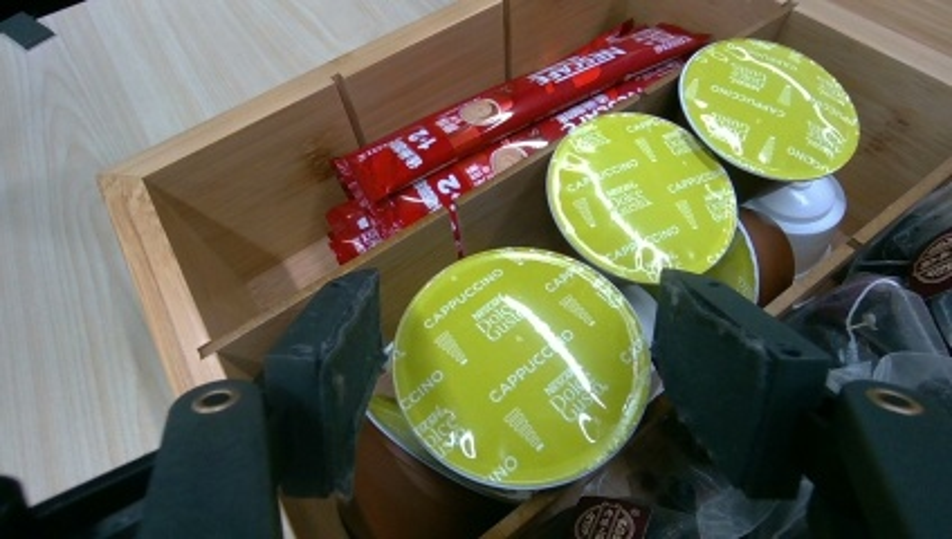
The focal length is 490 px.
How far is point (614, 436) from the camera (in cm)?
9.1
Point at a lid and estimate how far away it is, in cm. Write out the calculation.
Location: (524, 371)
Endpoints: (522, 248), (522, 488)
Size in the image = 488 − 248 = 240 px
Actual size ≈ 5.2 cm
Distance = focal length × actual size / size in the image = 490 × 5.2 / 240 = 10.6 cm
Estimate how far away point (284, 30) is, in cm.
31.0
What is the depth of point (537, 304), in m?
0.106
